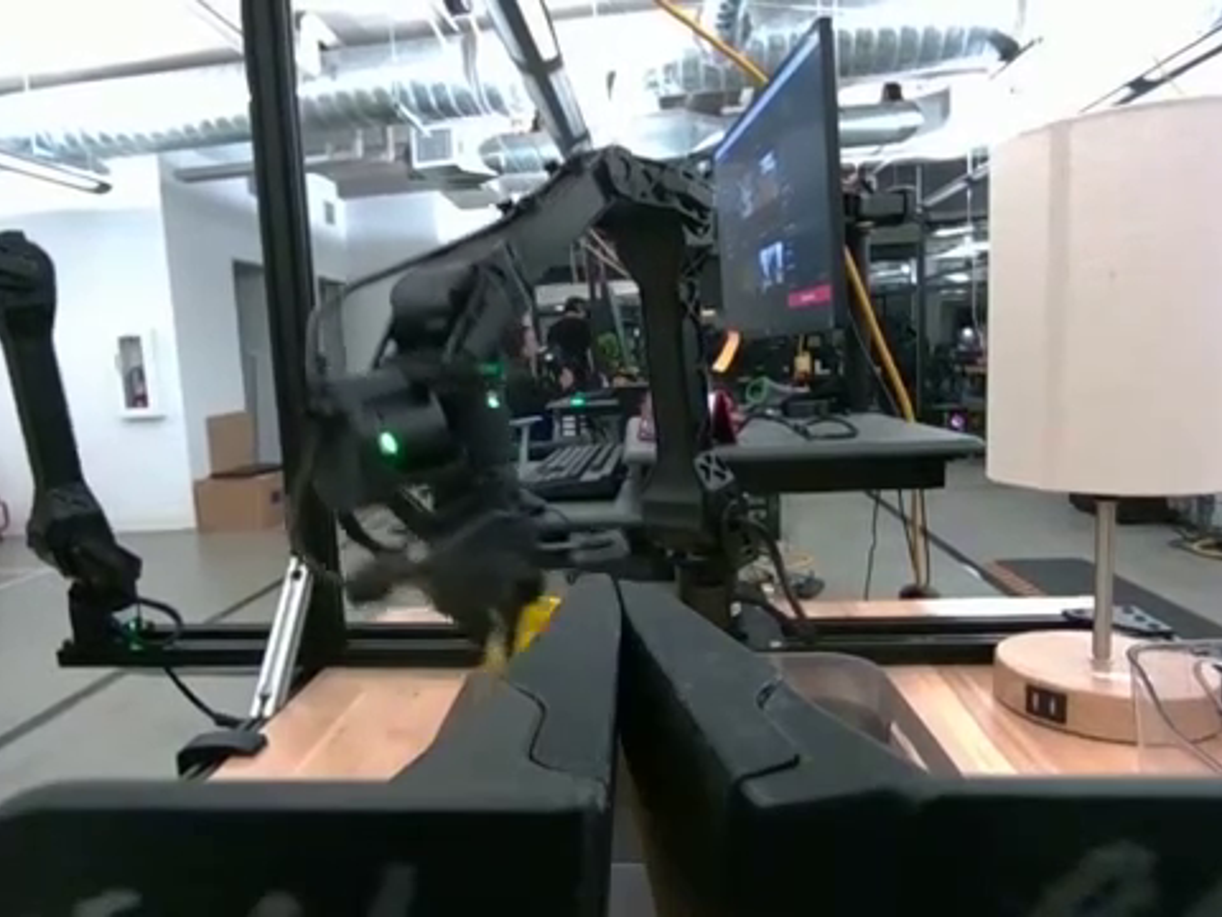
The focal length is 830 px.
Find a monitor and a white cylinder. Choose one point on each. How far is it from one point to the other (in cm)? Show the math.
Monitor: at (780, 207), depth ≈ 119.0 cm
White cylinder: at (1129, 187), depth ≈ 50.0 cm
Offset across the image ≈ 20.0 cm
Depth offset = 119.0 - 50.0 = 69.0 cm
Distance = sqrt(offset across the image^2 + depth offset^2) = sqrt(20.0^2 + 69.0^2) = 71.8 cm
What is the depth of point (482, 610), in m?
0.513
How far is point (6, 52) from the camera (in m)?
4.177
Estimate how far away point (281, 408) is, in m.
0.770
